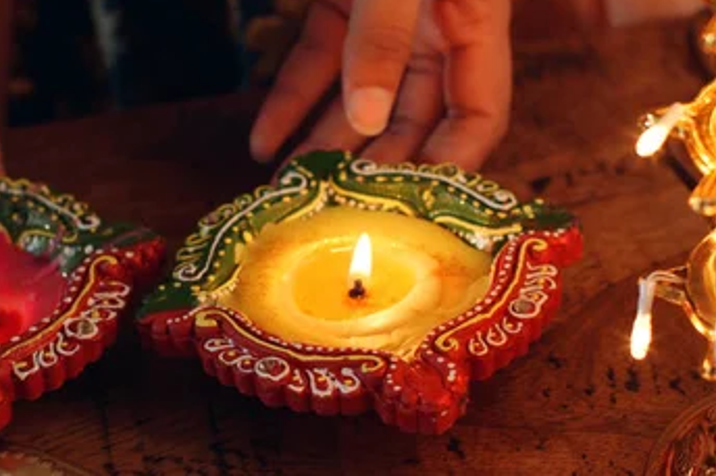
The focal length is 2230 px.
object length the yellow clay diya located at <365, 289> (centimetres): 12
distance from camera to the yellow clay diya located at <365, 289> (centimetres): 62
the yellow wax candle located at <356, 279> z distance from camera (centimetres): 62
